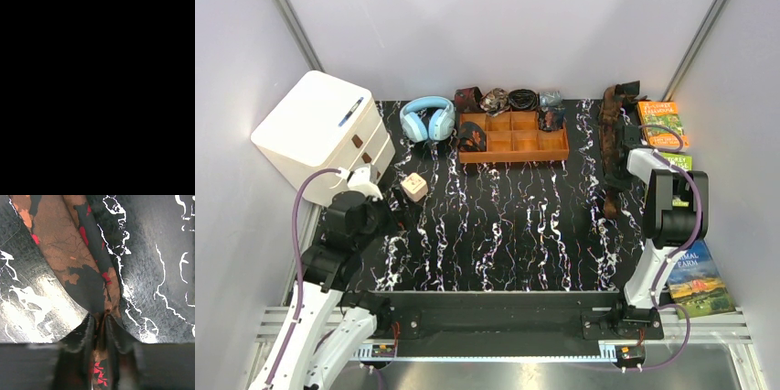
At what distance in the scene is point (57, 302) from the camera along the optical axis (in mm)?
149

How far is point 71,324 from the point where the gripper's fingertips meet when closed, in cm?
3.2

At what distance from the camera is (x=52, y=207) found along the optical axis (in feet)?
0.358

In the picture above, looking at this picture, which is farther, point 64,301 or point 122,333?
point 64,301

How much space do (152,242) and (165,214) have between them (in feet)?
0.072

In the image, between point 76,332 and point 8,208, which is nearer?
point 76,332

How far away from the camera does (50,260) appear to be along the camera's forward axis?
0.122 metres

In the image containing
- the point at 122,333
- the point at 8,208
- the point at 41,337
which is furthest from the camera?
the point at 41,337

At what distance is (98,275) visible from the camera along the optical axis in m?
0.126

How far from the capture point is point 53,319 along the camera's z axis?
0.512 ft

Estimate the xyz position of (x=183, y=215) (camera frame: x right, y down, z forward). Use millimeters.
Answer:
(65, -58, 117)

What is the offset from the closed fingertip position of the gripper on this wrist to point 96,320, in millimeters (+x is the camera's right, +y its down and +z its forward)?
(-3, 2, -17)

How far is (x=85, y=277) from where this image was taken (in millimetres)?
126

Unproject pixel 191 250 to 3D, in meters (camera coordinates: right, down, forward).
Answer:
(0.077, -0.035, 0.128)

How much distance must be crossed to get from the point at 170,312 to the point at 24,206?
0.150m

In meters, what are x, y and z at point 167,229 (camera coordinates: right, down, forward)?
(0.054, -0.049, 0.122)

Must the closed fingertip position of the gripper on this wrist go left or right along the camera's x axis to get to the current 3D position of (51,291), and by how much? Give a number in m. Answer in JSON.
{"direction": "left", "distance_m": 0.043}

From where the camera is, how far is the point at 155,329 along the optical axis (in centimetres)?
16.0

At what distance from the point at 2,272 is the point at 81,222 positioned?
0.080 m

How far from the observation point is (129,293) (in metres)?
0.144

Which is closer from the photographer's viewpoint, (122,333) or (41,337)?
(122,333)

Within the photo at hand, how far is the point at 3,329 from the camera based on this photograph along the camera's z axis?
0.531 feet

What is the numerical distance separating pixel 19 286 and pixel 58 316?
0.146 ft

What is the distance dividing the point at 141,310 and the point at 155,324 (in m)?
0.023

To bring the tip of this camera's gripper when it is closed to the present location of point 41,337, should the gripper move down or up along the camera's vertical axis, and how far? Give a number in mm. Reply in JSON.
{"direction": "down", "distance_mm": 26}

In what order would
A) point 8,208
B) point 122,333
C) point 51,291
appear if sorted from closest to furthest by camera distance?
point 122,333, point 8,208, point 51,291

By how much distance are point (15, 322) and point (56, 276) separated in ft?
0.232
